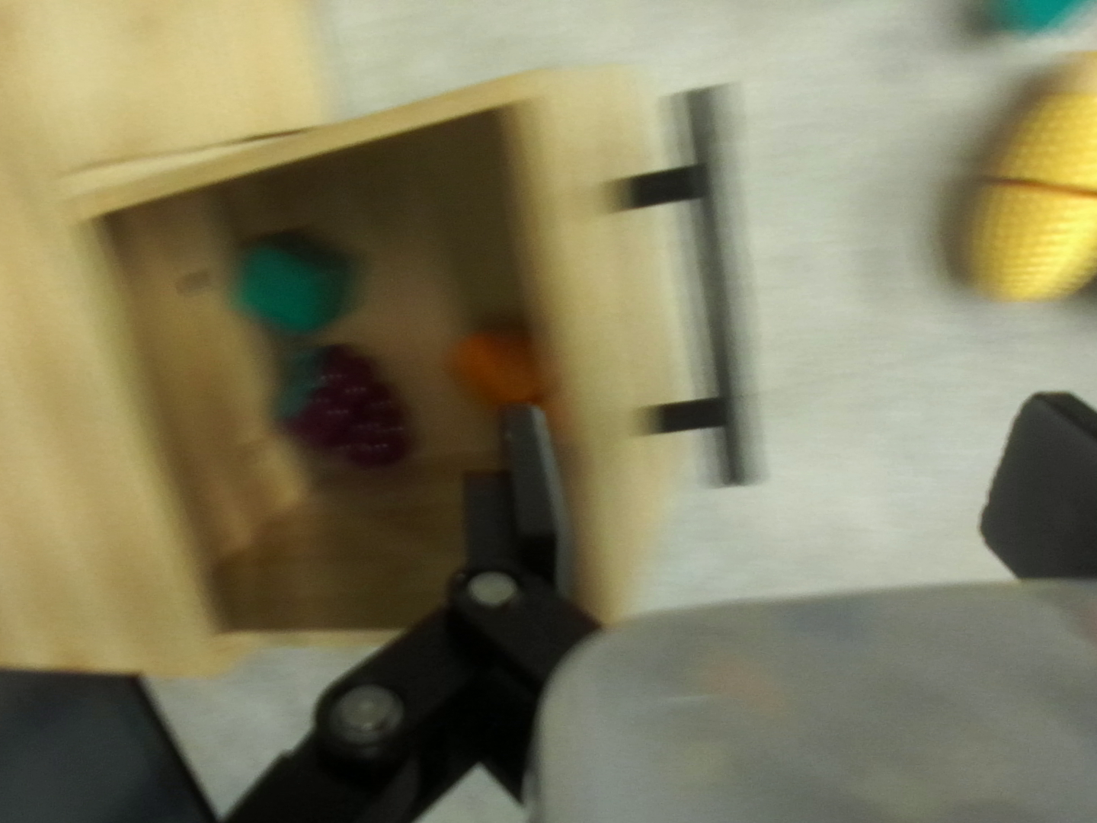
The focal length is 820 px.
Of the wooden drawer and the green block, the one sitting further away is the green block.
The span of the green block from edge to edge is 4.9 centimeters.
